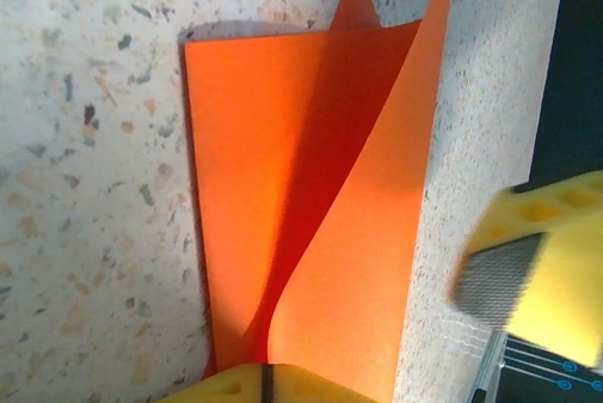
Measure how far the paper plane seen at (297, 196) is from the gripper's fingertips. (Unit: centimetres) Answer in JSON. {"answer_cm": 3.9}
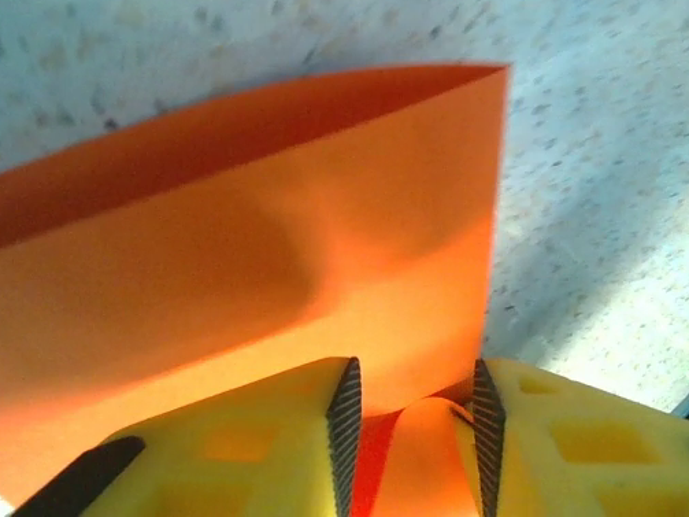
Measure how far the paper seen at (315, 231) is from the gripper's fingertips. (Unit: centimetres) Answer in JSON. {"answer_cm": 3.2}
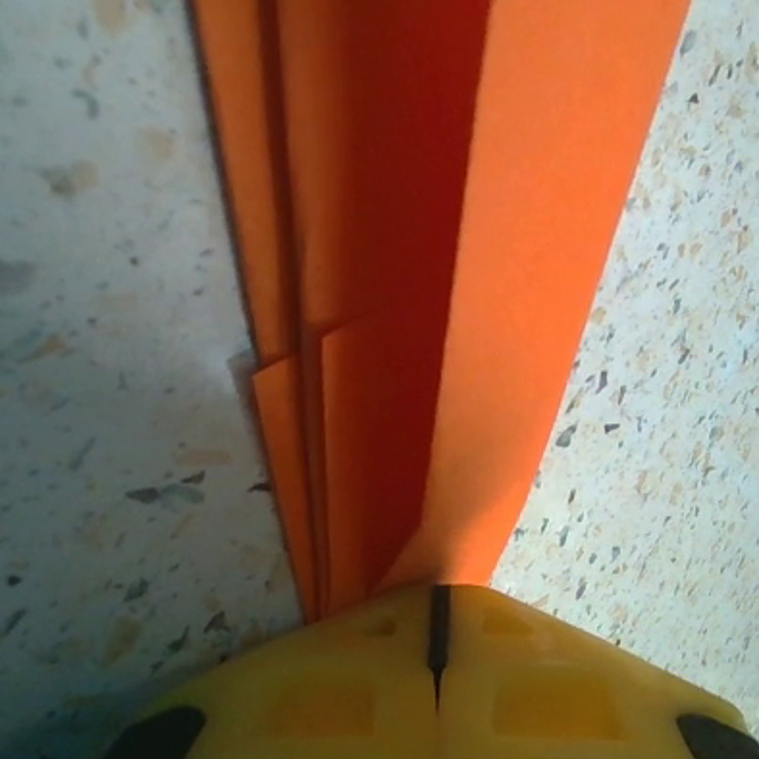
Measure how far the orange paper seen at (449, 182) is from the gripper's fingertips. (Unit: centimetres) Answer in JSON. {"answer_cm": 5.8}
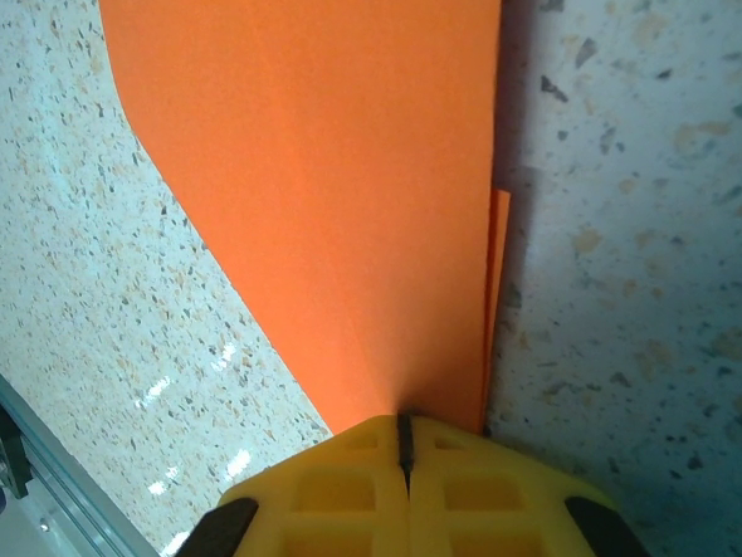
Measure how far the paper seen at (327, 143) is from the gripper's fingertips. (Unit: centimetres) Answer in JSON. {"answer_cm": 5.7}
